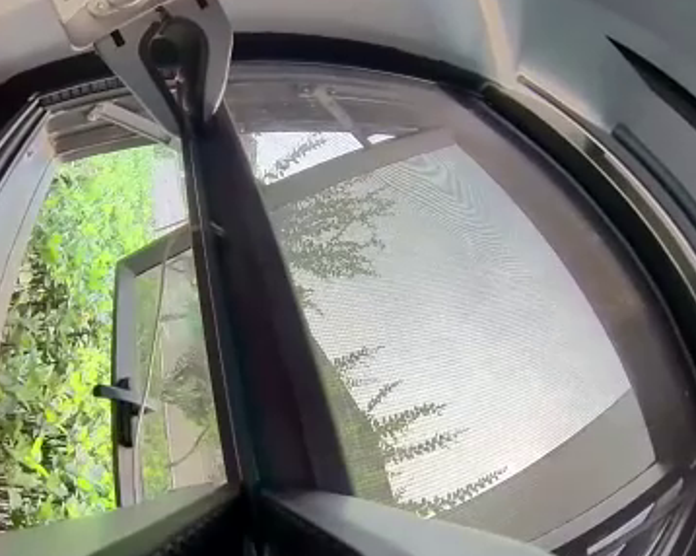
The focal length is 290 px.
Checking: how far is the spot at pixel column 490, row 275 from my camera right now (cm)? Number only.
Answer: 46.3
Point to any bar, then give the depth in cm. If something is missing from the image, reply 'N/A'.
Answer: column 249, row 329, 12.0 cm
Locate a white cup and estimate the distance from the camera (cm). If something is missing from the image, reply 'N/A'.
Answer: N/A
Distance from camera to the spot at pixel column 492, row 117: does it exceed 90 cm?
Answer: nope
